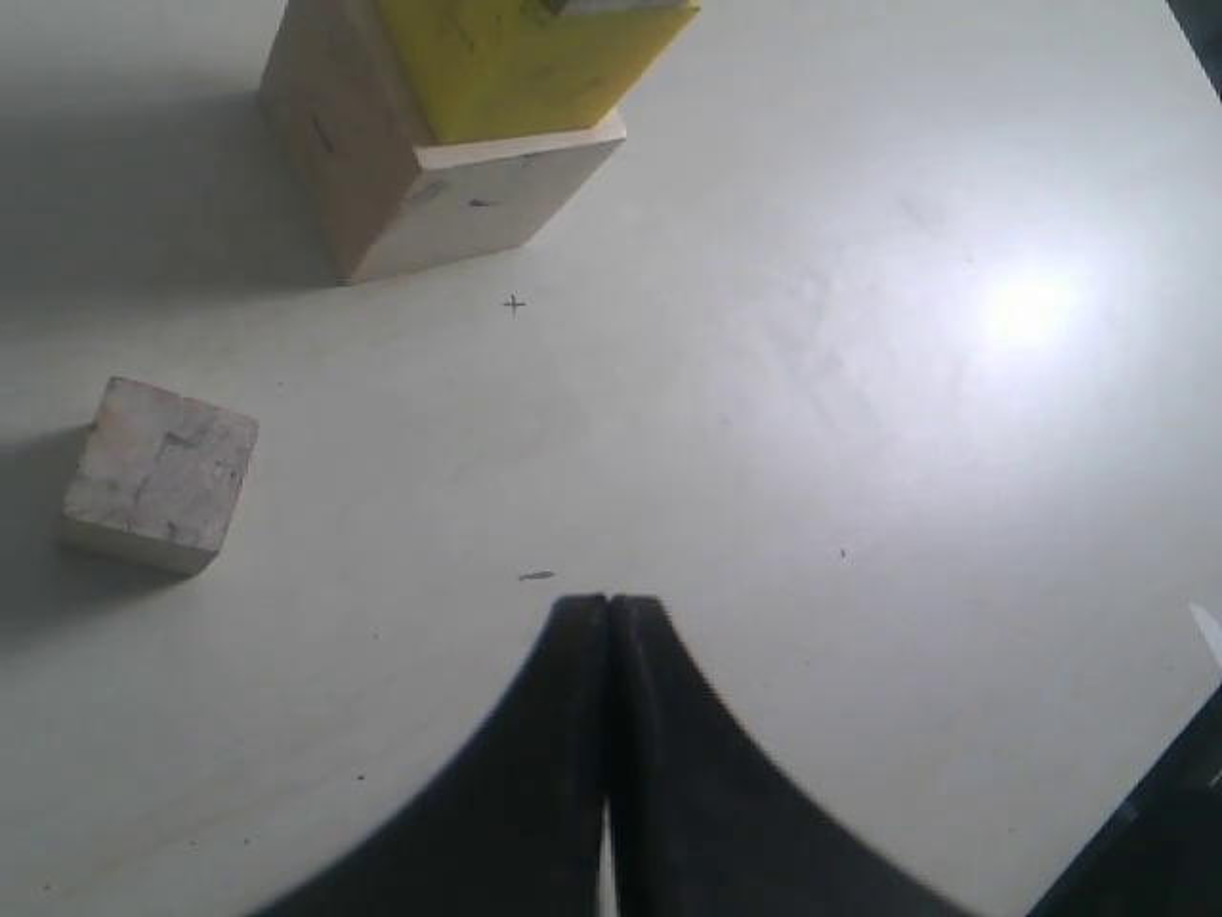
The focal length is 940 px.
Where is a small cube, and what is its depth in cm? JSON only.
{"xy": [149, 501], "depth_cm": 24.1}
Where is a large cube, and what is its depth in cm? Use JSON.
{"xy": [405, 201], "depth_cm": 28.4}
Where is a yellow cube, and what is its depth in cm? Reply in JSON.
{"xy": [499, 67], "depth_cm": 24.5}
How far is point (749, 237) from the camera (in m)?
0.443
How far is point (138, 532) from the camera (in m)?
0.238
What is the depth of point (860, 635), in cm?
40.2
